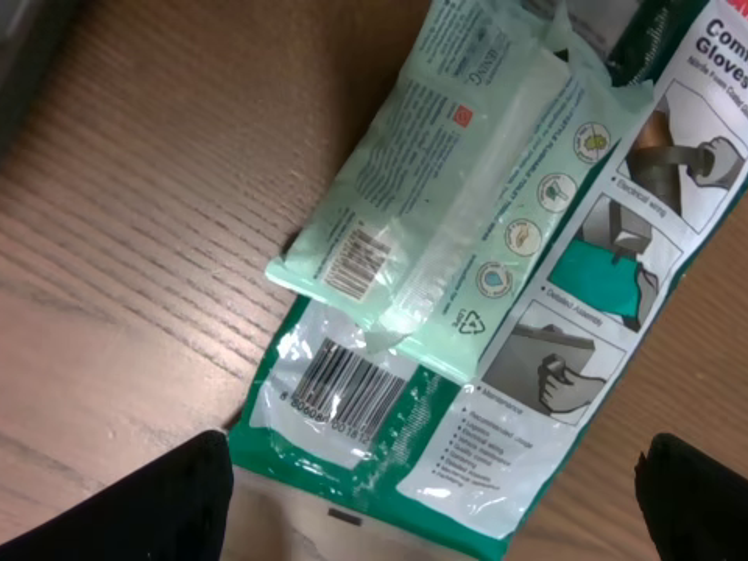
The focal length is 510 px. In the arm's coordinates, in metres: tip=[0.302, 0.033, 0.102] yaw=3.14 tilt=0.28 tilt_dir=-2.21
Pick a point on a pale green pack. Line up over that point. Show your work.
Pale green pack: pixel (499, 122)
Spot straight below the gripper: (389, 322)
Offset right in the image: about 0.034 m
Offset up in the image: about 0.067 m
Image right, in the arm's axes = (cos(yaw), sin(yaw)) = (cos(3.14), sin(3.14)) = (-1.000, 0.002)
Image up, in the arm's axes = (-sin(yaw), cos(yaw)) = (-0.002, -1.000)
Move = offset right * image right + offset up * image up = 0.034 * (-1.000, 0.002) + 0.067 * (-0.002, -1.000) = (-0.034, -0.067) m
Goal = tip + move = (0.302, 0.033) + (-0.034, -0.067) = (0.268, -0.034) m
Length of the move = sqrt((-0.034)^2 + (-0.067)^2) = 0.075 m
Already lined up (within 0.02 m)? 0.075 >= 0.02, so no
